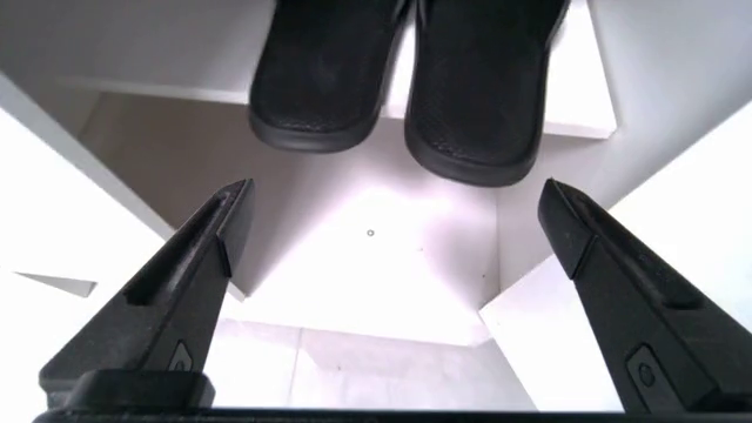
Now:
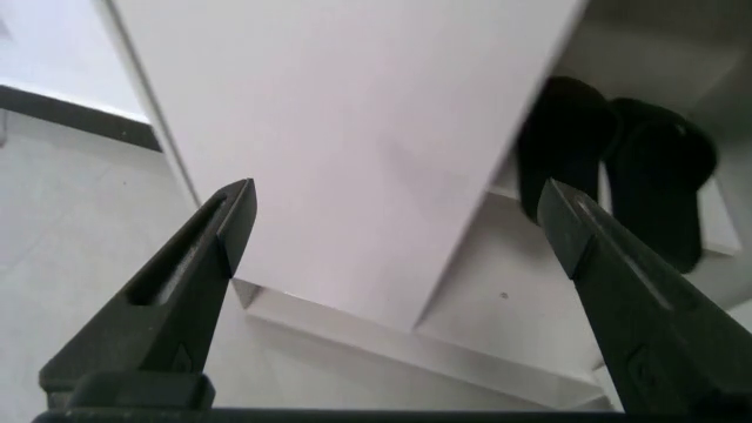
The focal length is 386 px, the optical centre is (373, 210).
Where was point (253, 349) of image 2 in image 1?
hidden
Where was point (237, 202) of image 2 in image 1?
on the gripper
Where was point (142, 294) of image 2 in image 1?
on the gripper
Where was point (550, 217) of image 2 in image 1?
on the gripper
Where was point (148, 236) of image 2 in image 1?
out of view
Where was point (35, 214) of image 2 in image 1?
out of view
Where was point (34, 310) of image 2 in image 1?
out of view
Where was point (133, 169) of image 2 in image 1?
out of view
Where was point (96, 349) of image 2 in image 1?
on the gripper
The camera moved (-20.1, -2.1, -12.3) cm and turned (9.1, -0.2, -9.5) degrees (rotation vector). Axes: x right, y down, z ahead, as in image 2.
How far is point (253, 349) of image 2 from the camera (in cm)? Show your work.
Same point in image 1: hidden, so can't triangulate
Depth by eye ≈ 61.9 cm
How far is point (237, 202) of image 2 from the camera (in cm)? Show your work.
Same point in image 1: it moves with the camera, so can't triangulate
Depth by eye ≈ 10.9 cm
